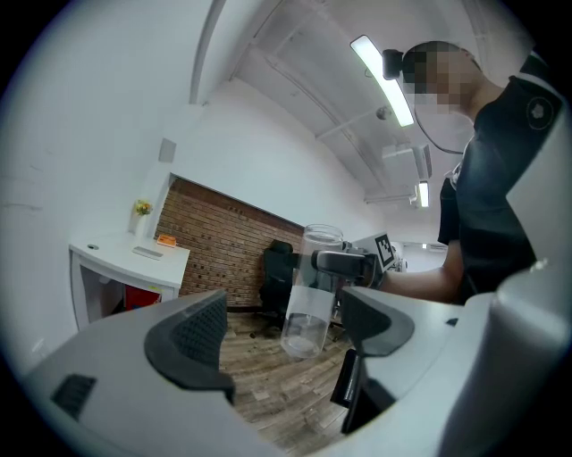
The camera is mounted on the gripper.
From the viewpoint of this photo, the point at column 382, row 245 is 0.21 meters away.
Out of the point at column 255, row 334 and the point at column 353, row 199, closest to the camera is the point at column 255, row 334.
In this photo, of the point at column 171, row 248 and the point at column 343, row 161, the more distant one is the point at column 343, row 161.
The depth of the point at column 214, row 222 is 1.41 meters.
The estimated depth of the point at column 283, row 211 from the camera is 1.77 meters.
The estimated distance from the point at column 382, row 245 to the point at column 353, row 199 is 3.05 meters.
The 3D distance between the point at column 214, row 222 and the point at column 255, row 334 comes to 1.29 meters.
